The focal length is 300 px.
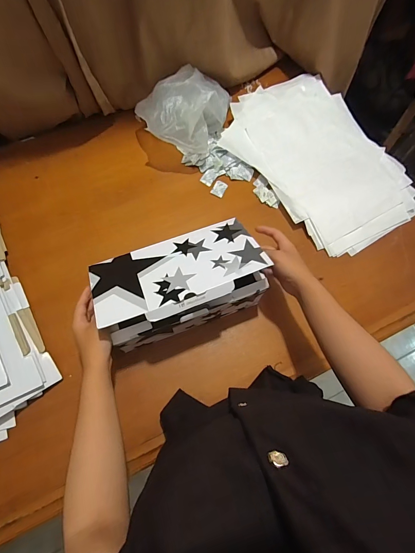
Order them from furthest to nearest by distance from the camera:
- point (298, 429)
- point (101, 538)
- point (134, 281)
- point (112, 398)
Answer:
point (134, 281), point (112, 398), point (101, 538), point (298, 429)

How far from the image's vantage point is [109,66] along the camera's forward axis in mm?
625

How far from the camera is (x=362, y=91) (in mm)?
1545

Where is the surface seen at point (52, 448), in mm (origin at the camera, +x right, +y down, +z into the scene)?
(-270, 301, 500)

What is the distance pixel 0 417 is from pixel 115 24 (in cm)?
73.1

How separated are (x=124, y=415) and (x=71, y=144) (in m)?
0.63

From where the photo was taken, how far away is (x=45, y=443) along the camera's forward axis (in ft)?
1.64

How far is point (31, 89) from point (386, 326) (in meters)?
0.84

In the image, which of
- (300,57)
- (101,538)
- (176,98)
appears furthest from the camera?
(300,57)

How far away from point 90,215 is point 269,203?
400mm

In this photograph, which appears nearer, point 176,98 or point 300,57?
point 176,98

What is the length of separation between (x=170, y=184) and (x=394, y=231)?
512 mm

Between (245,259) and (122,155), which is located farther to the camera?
(122,155)

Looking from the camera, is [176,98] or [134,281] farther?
[176,98]

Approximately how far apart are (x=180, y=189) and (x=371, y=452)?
604mm

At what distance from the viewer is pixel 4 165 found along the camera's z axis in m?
0.68

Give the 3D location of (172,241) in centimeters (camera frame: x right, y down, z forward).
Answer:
(-6.4, -6.1, 52.9)

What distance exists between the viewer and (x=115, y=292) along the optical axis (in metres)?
0.46

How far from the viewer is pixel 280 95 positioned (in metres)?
0.75

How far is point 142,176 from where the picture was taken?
695mm

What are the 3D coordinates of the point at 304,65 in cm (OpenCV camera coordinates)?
(24.7, -53.9, 78.6)

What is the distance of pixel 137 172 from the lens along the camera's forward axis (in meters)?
0.70

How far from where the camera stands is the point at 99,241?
635 mm
